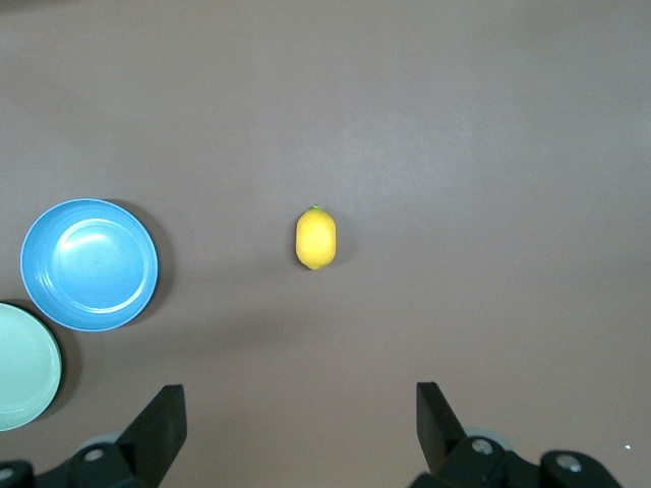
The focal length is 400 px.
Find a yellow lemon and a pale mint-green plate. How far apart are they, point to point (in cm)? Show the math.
Yellow lemon: pixel (316, 239), depth ~ 55.1 cm
Pale mint-green plate: pixel (20, 366), depth ~ 59.8 cm
Offset in the image plane ~ 49.5 cm
Depth offset = 59.8 - 55.1 = 4.7 cm
Straight-line distance = sqrt(offset in the image plane**2 + depth offset**2) = sqrt(49.5**2 + 4.7**2) = 49.7 cm
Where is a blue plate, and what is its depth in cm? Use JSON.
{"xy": [90, 263], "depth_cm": 59.1}
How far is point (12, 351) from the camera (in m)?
0.595
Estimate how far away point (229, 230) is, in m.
0.601
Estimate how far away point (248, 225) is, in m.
0.601
